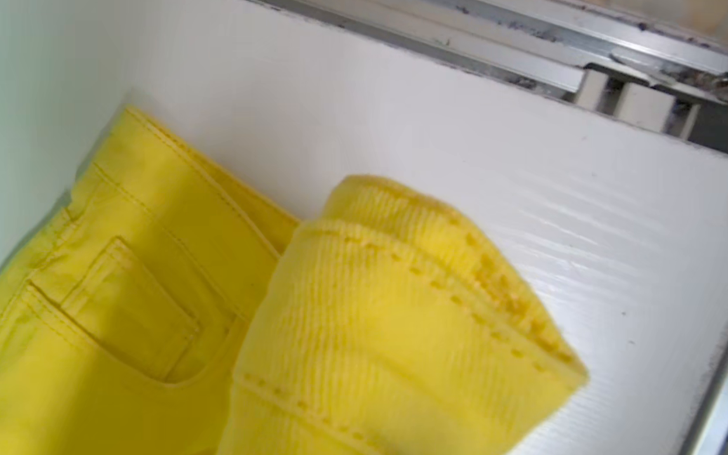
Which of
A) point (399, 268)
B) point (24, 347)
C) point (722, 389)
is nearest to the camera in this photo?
point (399, 268)

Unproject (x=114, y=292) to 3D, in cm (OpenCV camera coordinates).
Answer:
(-12.0, 2.9, 20.8)

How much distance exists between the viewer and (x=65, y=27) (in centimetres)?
22.2

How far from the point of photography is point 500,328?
0.089 metres

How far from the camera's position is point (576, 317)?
22.7 centimetres

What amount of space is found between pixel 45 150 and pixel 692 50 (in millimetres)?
325

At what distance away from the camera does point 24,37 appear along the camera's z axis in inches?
8.67

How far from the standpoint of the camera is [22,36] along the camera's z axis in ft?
0.723

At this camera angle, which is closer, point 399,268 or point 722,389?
point 399,268

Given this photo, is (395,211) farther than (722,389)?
No

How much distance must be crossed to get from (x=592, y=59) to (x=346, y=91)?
0.123 metres

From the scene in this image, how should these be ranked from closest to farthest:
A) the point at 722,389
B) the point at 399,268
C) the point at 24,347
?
the point at 399,268, the point at 24,347, the point at 722,389

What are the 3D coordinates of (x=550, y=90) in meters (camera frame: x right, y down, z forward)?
(0.083, -0.058, 0.253)

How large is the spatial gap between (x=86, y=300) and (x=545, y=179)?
0.217m

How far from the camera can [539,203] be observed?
23.0 centimetres

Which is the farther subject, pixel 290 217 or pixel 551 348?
pixel 290 217

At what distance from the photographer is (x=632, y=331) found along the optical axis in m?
0.228

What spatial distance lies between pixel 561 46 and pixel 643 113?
0.048 meters

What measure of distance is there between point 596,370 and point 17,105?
29.8 cm

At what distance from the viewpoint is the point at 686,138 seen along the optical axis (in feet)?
0.827

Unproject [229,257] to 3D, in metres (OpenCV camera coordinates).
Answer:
(-0.063, 0.013, 0.213)

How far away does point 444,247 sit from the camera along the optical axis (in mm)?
89

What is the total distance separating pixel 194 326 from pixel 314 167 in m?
0.090
